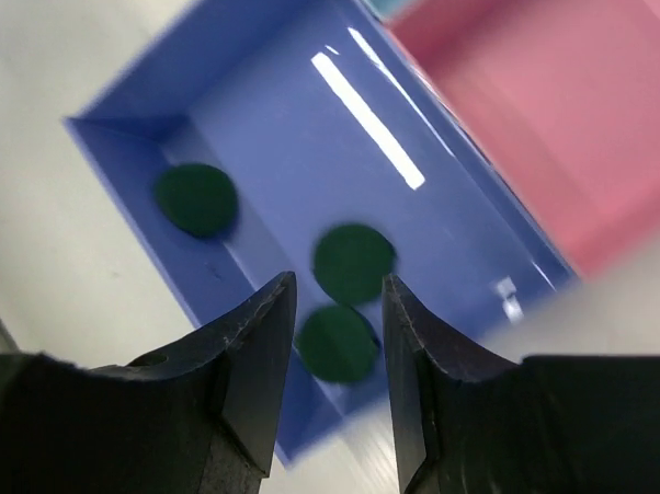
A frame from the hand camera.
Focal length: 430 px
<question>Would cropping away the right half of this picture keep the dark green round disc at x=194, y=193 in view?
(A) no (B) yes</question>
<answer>(B) yes</answer>
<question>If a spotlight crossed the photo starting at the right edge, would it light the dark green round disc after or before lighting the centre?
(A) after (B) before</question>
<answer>(A) after</answer>
